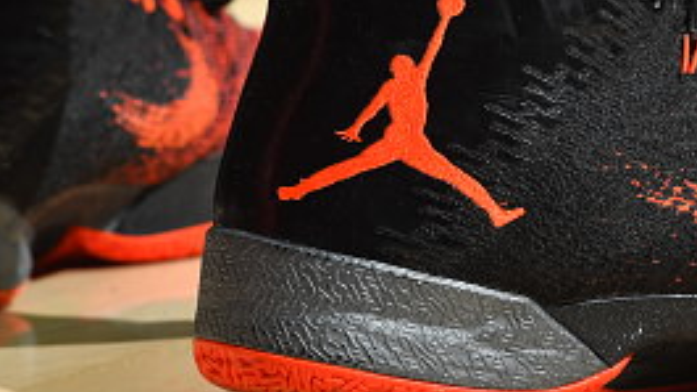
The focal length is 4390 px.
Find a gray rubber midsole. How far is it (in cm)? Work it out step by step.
Position in the image: (380, 317)
Opposite edges: (201, 280), (606, 364)
Apparent span = sqrt((606 - 201)^2 + (364 - 280)^2) = 414 px
Real span: about 12.4 cm
Depth = focal length * real span / apparent span = 4390 * 12.4 / 414 = 131.5 cm
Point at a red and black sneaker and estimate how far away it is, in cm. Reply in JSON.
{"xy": [653, 172], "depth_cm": 133.1}
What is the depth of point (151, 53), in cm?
151.2
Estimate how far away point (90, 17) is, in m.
1.481
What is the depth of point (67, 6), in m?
1.471
